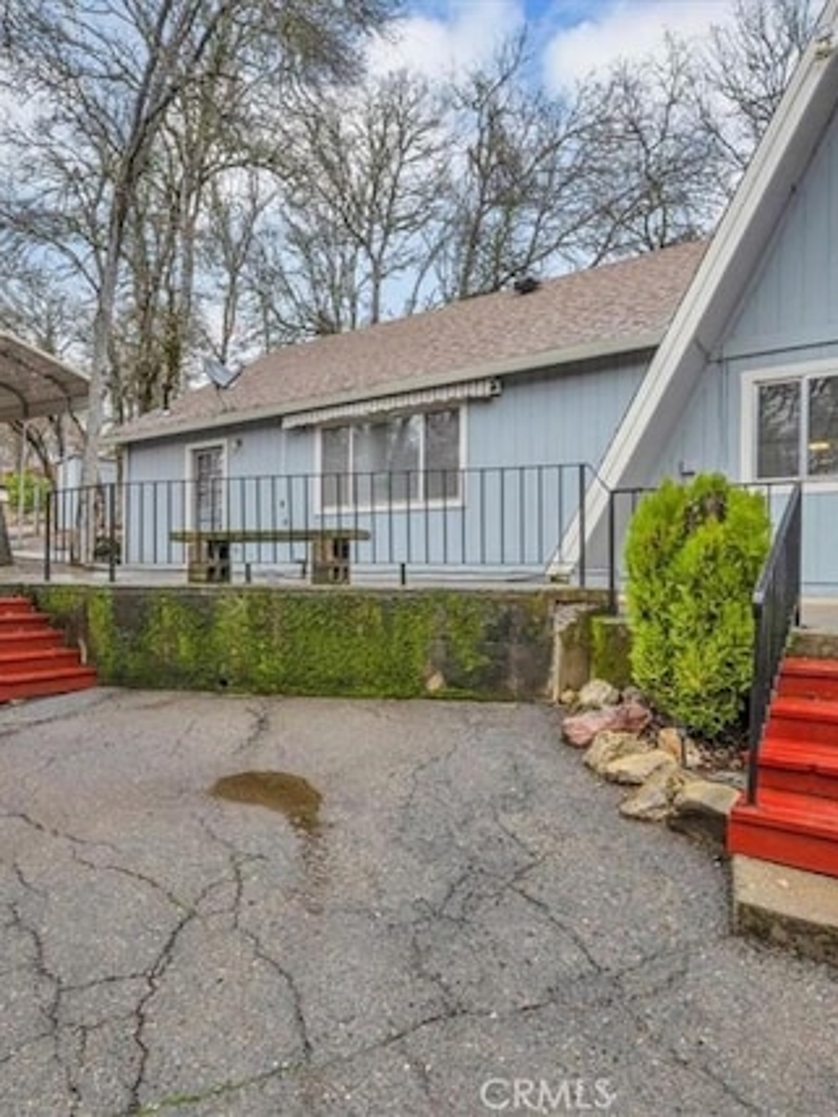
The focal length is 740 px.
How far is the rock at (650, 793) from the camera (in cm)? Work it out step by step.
Edges: (630, 818), (680, 769)
Real size ≈ 36.0 cm
Size in pixels = √((680 - 630)² + (818 - 769)²) = 70 px
Distance from the camera = focal length × real size / size in pixels = 740 × 36.0 / 70 = 380.6 cm
